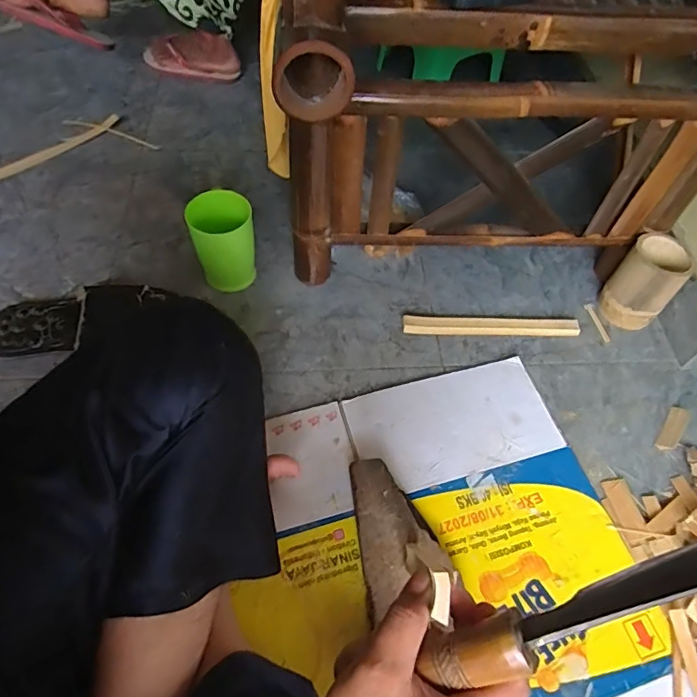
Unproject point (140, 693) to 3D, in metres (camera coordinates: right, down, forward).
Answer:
(-0.163, 0.271, 0.392)

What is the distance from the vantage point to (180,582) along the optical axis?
41.9 centimetres

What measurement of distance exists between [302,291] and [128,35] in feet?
3.034

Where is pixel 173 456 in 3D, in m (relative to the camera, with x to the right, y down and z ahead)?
(-0.148, 0.091, 0.422)

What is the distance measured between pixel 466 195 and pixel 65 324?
59.1 cm

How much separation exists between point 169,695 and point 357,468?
28.7cm

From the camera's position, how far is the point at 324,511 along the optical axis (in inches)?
23.73

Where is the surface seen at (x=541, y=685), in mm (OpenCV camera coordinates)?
(199, 348, 515)

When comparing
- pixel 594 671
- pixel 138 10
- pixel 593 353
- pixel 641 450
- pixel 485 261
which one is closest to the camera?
pixel 594 671

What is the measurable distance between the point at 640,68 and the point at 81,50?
3.719ft

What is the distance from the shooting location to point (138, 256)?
2.662 feet

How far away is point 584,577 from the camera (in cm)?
57.6

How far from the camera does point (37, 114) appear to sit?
39.15 inches

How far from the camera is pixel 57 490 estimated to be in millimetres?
394

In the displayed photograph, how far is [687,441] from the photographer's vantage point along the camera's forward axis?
68.2 cm

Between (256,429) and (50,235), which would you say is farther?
(50,235)

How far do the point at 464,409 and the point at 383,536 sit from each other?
8.41 inches

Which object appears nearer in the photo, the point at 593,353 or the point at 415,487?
the point at 415,487

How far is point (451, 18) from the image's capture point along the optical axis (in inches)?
22.15

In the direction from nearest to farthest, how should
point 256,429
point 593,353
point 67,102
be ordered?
point 256,429
point 593,353
point 67,102

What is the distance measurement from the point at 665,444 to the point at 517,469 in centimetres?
21.7

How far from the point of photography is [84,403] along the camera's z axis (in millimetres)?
409

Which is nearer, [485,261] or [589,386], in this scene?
[589,386]
